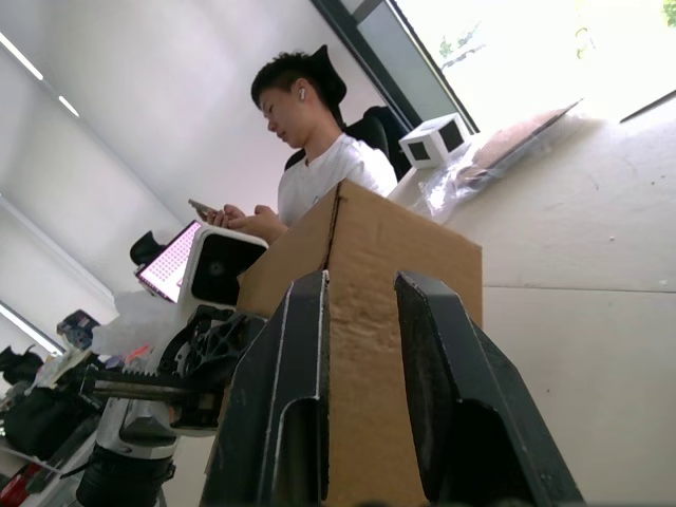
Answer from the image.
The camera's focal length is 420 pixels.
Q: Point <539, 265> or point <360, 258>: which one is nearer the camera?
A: point <360, 258>
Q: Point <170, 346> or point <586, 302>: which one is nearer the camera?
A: point <170, 346>
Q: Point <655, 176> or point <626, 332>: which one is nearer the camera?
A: point <626, 332>
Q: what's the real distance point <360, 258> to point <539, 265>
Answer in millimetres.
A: 314
